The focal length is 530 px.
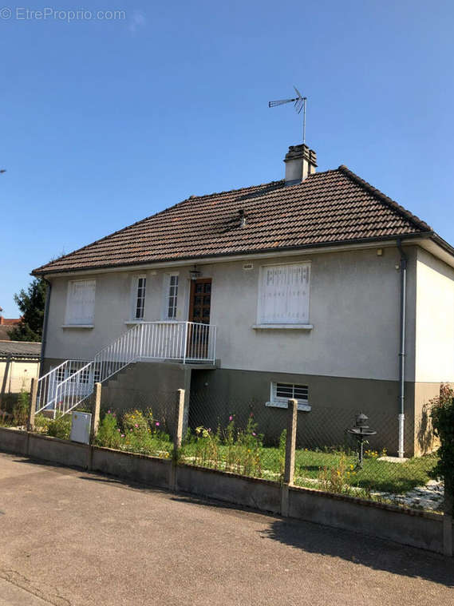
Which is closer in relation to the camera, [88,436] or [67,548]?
[67,548]

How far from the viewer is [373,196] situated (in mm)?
13382

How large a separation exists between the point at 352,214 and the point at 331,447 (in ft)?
18.2

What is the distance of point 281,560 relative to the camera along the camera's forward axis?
18.1 feet

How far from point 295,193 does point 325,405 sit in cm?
681

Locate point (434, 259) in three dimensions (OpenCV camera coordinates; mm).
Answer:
(4837, -1005, 12274)

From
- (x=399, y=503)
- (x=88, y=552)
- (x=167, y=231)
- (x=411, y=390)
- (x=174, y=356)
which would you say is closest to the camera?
(x=88, y=552)

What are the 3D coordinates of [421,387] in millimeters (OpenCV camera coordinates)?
(4131, 1794, 11157)

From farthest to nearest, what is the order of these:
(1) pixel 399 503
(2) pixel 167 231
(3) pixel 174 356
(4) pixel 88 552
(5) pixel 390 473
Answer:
(2) pixel 167 231, (3) pixel 174 356, (5) pixel 390 473, (1) pixel 399 503, (4) pixel 88 552

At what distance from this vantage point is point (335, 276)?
12.3m

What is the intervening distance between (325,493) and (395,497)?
4.36 feet

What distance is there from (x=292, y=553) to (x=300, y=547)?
0.25 m

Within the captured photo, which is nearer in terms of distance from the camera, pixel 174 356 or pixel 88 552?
pixel 88 552

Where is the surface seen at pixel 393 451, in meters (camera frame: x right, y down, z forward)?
(3.39, 3.01, 10.66)

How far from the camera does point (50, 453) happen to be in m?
10.6

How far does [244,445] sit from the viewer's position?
8379 mm

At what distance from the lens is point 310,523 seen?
692cm

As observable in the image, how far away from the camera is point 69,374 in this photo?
56.9 ft

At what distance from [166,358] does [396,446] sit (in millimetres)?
6161

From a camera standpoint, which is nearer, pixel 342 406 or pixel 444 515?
pixel 444 515

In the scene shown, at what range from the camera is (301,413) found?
12.2 metres

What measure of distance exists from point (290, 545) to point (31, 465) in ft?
20.1

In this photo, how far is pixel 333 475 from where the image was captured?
709 cm
